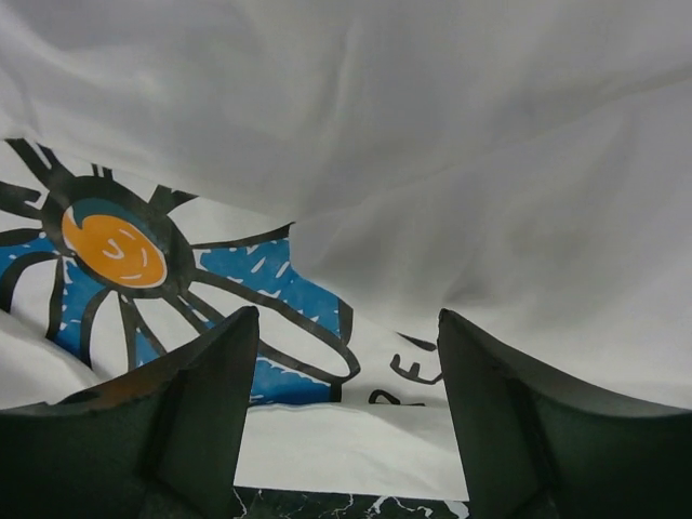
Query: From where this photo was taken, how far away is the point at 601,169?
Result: Its depth is about 137 mm.
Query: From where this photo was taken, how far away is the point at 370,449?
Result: Its depth is about 243 mm.
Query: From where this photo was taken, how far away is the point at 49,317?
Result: Its depth is about 215 mm.
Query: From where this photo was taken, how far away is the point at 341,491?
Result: Its depth is about 261 mm.
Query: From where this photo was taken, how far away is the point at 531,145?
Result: Its depth is about 135 mm.
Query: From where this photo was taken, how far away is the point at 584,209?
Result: Its depth is about 145 mm.
